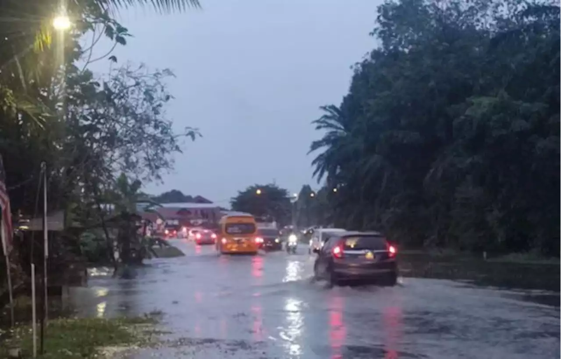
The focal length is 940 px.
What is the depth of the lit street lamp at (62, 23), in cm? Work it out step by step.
Endpoints: (52, 22), (71, 22)
Real size ≈ 22.4 cm
Apparent size = 71 - 52 = 19 px
Depth = focal length · real size / apparent size = 940 · 22.4 / 19 = 1108.2 cm
